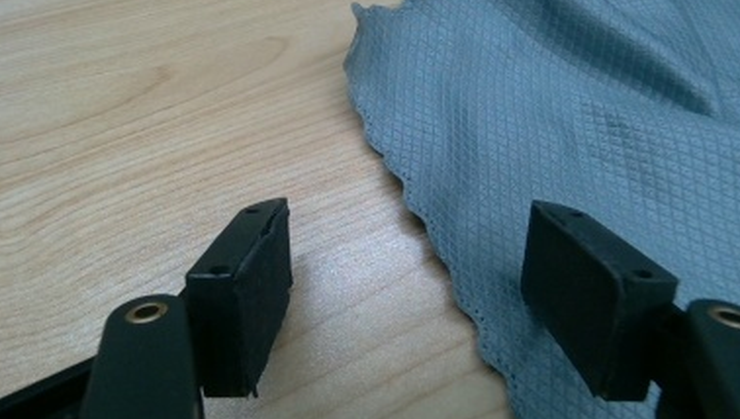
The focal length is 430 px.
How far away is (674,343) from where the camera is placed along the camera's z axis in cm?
6.2

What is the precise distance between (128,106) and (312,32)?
0.068 metres

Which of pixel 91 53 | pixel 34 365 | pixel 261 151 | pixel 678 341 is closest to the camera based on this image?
pixel 678 341

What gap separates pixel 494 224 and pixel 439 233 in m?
0.016

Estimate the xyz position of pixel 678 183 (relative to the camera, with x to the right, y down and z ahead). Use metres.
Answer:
(0.089, -0.008, 0.122)

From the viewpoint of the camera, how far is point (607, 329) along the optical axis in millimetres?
67

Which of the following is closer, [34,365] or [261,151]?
[34,365]

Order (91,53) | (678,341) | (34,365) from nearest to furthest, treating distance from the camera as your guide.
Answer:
(678,341)
(34,365)
(91,53)

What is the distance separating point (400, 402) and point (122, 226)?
0.086 metres

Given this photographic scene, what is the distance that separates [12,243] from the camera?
111 mm

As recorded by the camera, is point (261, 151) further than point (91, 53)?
No

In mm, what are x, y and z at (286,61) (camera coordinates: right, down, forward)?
(-29, -52, 148)

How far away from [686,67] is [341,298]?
0.128m

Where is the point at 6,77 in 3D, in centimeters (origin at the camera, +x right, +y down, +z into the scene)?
(-12.4, -4.5, 14.3)

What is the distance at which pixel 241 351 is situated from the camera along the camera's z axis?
6.7cm

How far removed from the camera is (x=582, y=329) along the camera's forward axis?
2.90 inches

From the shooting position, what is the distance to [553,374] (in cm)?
9.5

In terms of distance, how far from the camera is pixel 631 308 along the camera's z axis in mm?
65

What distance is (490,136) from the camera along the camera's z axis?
0.119 meters

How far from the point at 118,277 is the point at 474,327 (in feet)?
0.296

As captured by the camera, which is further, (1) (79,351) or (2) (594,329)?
(1) (79,351)

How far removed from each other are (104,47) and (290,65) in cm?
6.9

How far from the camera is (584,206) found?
104 millimetres
